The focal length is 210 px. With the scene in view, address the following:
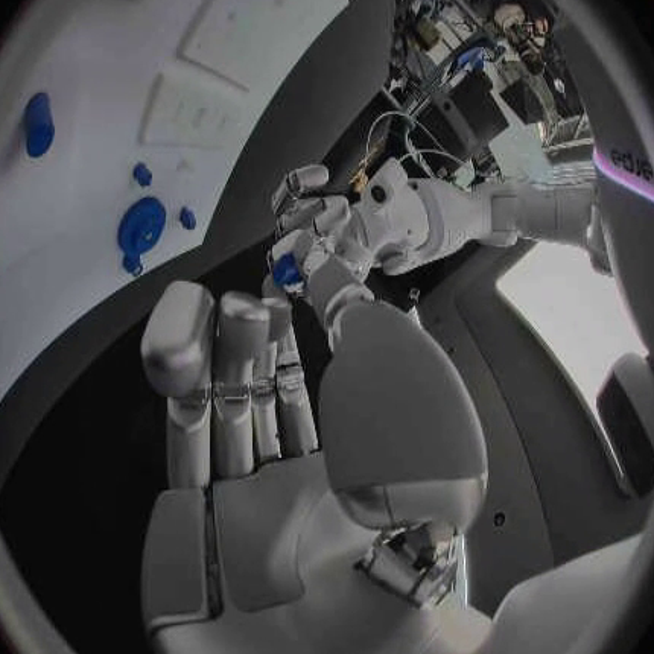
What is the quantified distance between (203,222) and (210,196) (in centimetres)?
4.5

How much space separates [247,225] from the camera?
47.9cm

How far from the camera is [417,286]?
3.028 meters

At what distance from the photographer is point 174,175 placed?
161 mm

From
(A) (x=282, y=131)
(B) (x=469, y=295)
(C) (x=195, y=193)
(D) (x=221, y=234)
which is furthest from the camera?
(B) (x=469, y=295)

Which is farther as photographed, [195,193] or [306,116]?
[306,116]

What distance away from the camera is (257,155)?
28.7 centimetres

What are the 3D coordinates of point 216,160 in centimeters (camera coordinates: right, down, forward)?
(-14.0, -17.5, 20.9)

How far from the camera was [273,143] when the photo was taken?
296mm

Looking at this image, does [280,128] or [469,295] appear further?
[469,295]

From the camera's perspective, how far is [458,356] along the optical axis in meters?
2.009

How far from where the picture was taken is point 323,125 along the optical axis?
0.390 m

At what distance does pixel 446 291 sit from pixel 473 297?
55.2 centimetres

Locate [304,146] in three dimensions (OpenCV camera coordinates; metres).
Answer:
(-0.047, -0.338, 0.409)

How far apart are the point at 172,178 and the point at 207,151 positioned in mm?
49

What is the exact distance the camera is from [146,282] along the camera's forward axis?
0.235 metres

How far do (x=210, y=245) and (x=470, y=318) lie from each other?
248.5 centimetres

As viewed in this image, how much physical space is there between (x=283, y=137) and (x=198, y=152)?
194 mm

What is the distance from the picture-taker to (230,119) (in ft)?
0.556

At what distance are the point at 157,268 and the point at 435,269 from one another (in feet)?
10.973

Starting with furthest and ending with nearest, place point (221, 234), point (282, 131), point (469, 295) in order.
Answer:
point (469, 295)
point (221, 234)
point (282, 131)

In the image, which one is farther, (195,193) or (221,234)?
(221,234)

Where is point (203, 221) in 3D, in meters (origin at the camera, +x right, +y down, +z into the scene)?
(-0.200, -0.141, 0.281)
